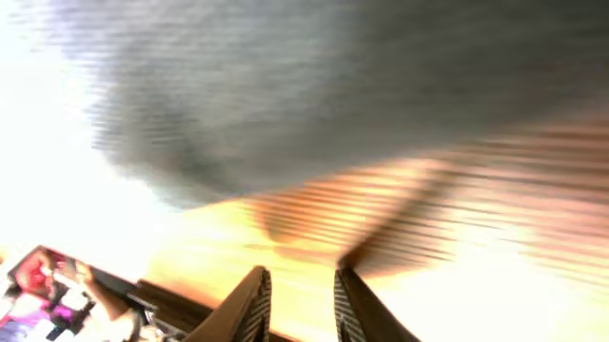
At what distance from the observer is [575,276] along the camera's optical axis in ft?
0.195

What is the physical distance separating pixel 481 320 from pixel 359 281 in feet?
0.135

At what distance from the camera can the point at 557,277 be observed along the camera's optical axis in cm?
6.2

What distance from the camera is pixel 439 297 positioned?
88mm

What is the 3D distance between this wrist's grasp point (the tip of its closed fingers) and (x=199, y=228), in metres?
0.053

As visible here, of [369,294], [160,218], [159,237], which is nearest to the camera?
[369,294]

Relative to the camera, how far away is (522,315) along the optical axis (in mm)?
77

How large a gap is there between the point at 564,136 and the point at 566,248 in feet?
0.086

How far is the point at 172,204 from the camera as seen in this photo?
4.60 inches

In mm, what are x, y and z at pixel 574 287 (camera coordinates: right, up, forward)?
(55, -24, 62)

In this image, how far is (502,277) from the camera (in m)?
0.069

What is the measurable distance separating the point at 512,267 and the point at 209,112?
0.236 feet

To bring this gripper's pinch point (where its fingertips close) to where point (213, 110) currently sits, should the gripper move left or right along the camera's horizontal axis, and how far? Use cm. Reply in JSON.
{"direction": "left", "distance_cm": 1.8}

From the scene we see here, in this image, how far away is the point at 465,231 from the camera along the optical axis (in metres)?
0.062

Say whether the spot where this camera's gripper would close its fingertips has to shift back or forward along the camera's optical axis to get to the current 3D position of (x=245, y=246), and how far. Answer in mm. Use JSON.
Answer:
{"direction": "forward", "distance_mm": 25}

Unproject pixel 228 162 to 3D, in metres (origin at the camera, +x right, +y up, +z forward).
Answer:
(-0.018, 0.002, 0.078)

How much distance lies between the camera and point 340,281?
0.086 m

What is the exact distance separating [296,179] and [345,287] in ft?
0.100

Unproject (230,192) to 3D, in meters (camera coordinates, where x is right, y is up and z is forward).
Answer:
(-0.021, -0.007, 0.090)

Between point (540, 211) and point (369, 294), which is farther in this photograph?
point (369, 294)

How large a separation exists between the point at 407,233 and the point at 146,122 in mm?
70

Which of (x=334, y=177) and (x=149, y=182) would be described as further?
(x=149, y=182)

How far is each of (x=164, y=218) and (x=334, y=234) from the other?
8.6 centimetres

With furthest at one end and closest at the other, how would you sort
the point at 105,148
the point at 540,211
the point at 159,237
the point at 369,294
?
the point at 159,237, the point at 105,148, the point at 369,294, the point at 540,211

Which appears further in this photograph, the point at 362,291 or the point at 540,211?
the point at 362,291

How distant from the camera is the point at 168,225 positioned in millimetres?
140

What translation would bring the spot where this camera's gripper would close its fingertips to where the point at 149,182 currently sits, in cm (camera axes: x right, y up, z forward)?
(-5.4, 3.0, 1.4)
